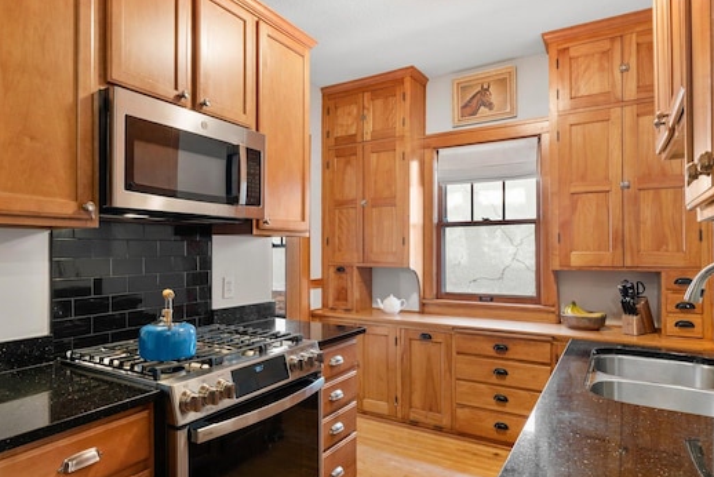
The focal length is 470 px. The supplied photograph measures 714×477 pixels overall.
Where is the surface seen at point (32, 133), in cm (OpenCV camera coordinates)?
(-101, -33, 140)

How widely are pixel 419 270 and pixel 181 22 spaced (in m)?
2.68

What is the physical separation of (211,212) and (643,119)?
9.03ft

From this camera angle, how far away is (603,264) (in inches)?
124

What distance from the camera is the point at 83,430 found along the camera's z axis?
1180 millimetres

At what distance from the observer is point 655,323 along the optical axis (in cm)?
320

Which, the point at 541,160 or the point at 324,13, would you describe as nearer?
the point at 324,13

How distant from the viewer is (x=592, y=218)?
3.18 metres

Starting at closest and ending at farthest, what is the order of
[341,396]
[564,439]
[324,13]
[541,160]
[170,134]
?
[564,439] < [170,134] < [341,396] < [324,13] < [541,160]

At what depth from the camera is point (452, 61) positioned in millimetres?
3744

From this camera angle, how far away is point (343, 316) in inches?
151

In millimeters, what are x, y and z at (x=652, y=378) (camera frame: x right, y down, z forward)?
(1228, 586, 2003)

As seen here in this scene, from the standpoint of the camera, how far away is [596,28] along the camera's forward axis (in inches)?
125

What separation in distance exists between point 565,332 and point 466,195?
4.62ft

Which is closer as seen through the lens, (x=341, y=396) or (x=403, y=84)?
(x=341, y=396)

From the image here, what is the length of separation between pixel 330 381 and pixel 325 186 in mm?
2240

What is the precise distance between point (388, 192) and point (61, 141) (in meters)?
2.73

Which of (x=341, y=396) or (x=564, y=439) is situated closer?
(x=564, y=439)

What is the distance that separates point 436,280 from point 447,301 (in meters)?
0.21

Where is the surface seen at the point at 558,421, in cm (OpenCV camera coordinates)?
(53, 49, 125)

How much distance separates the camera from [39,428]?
107 centimetres

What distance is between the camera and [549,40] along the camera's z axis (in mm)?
3323

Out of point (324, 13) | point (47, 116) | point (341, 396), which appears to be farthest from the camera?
point (324, 13)
